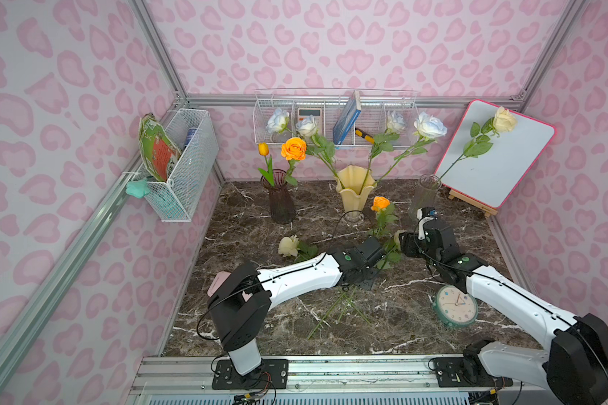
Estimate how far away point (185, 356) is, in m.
0.785
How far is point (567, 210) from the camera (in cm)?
82.4
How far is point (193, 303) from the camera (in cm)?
88.1
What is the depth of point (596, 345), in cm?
41.5
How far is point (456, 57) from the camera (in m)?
0.881
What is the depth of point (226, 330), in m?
0.454
